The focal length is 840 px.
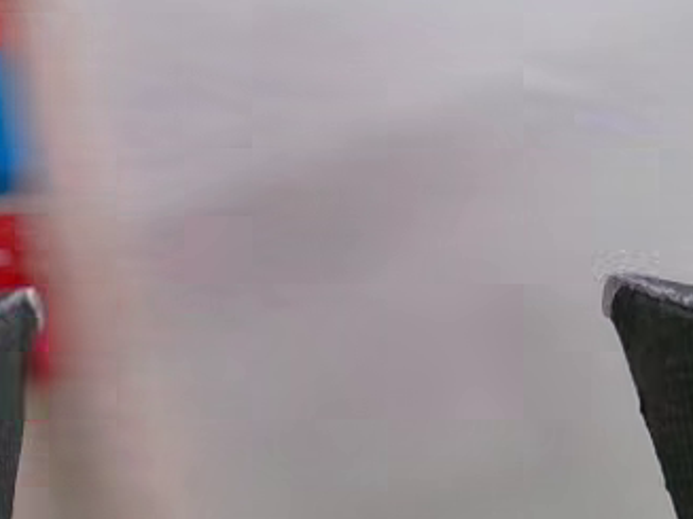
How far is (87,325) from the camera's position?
149mm

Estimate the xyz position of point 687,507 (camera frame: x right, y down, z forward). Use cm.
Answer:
(3.5, 2.5, 9.1)

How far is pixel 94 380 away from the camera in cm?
14.5

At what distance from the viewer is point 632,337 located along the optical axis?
0.333ft

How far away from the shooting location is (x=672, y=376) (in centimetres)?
9.2

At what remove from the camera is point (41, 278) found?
0.15 metres

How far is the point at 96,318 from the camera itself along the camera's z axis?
0.15 m

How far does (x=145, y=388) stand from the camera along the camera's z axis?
146 millimetres

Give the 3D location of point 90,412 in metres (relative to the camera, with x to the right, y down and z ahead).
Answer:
(-0.045, 0.027, 0.142)

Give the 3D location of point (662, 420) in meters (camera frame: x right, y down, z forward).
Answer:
(0.034, 0.018, 0.096)

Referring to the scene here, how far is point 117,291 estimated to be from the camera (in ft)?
0.51

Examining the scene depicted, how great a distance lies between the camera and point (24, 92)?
172 millimetres
